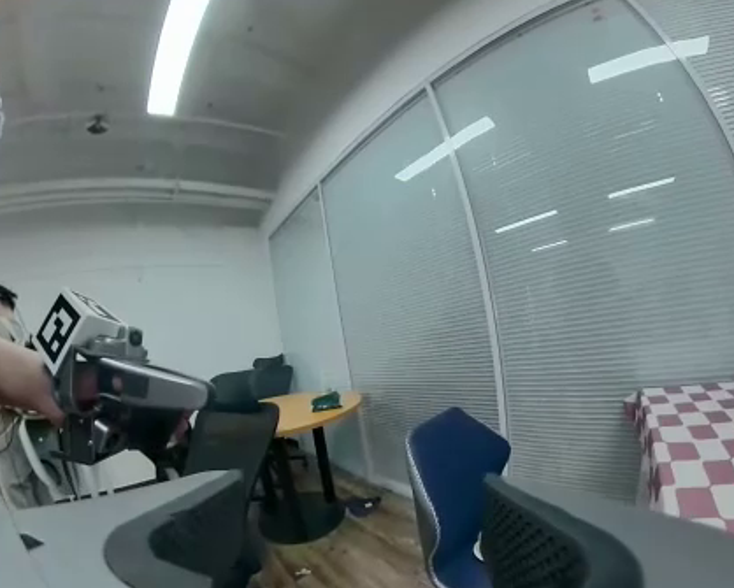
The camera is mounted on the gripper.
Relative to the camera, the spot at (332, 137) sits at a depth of 2.143 meters.
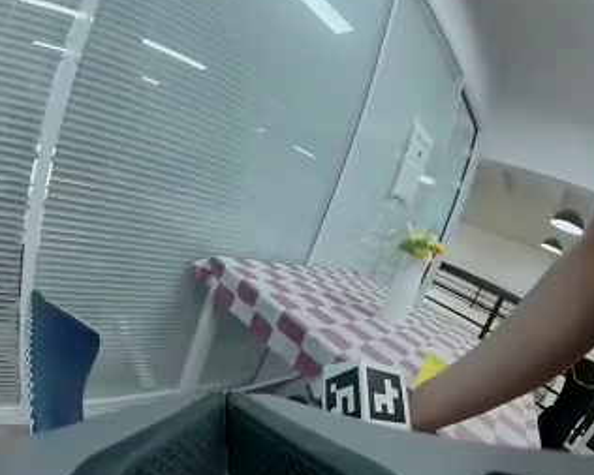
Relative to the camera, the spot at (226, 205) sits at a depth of 0.987 meters.
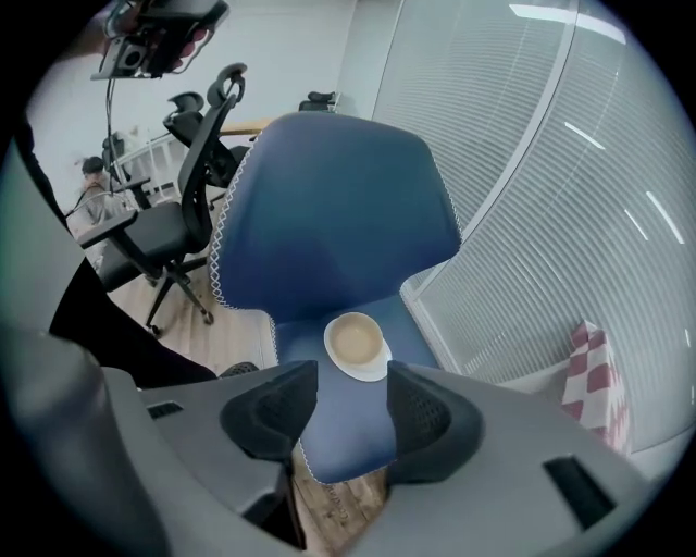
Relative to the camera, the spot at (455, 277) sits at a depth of 0.737 meters.
